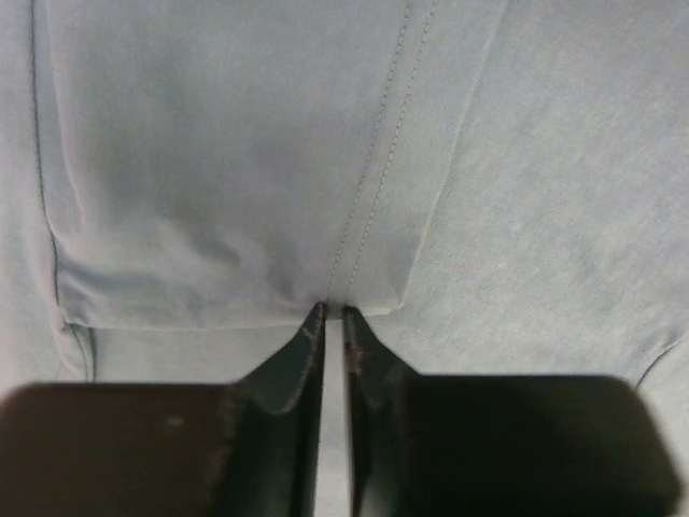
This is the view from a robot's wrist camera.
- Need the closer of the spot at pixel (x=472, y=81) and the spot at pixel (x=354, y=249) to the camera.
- the spot at pixel (x=472, y=81)
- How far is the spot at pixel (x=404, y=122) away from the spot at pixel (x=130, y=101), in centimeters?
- 8.7 cm
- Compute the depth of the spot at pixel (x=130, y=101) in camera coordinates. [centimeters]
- 13.3 cm
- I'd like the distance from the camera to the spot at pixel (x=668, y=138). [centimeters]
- 13.1 cm
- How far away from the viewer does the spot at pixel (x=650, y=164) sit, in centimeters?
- 13.4 cm
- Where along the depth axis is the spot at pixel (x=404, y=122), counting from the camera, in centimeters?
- 13.1 cm
